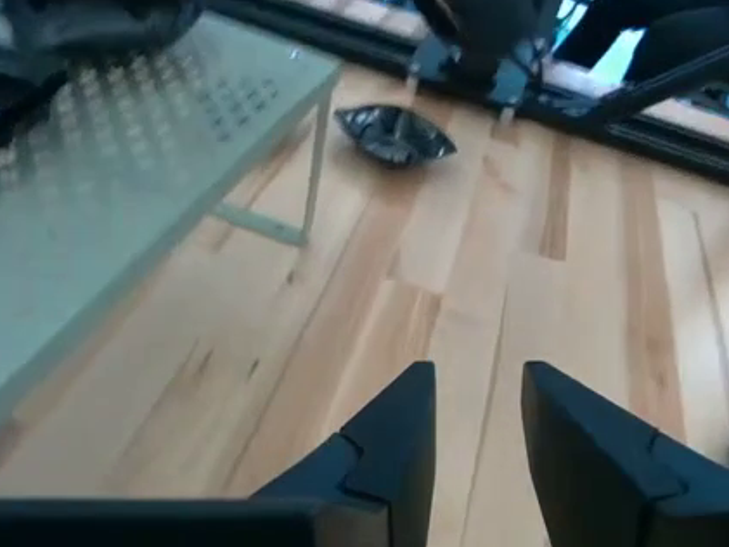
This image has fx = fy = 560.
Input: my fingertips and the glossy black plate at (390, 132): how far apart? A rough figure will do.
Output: Approx. 0.42 meters
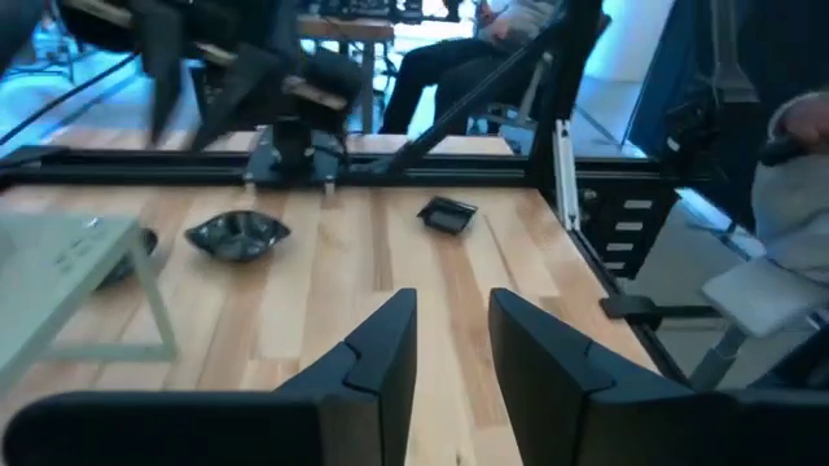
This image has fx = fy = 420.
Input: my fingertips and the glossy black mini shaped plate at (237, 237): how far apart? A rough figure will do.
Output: Approx. 0.41 meters
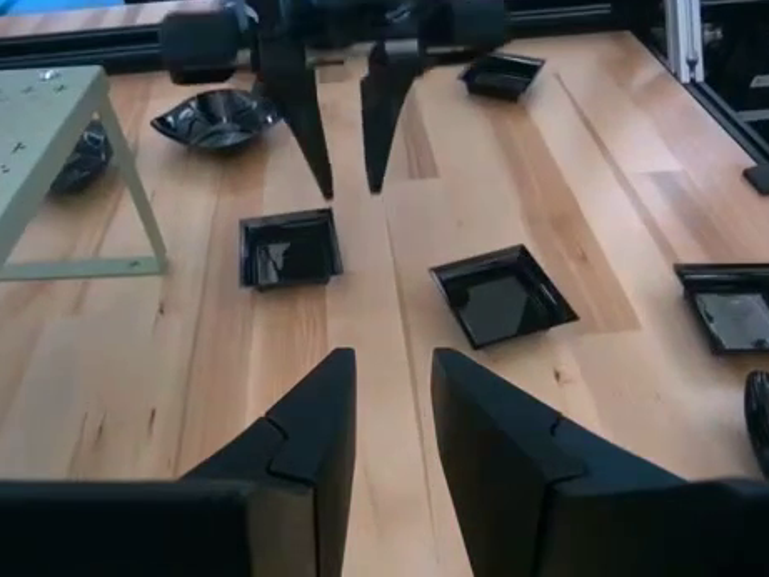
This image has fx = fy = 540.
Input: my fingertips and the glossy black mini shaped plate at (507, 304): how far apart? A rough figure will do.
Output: Approx. 0.22 meters
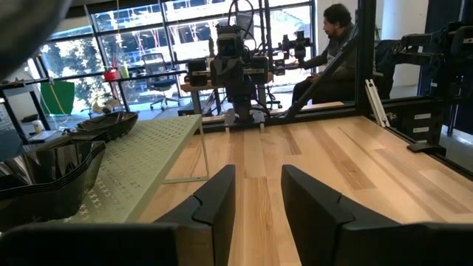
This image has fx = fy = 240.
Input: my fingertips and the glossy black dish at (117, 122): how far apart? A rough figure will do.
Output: Approx. 0.33 meters
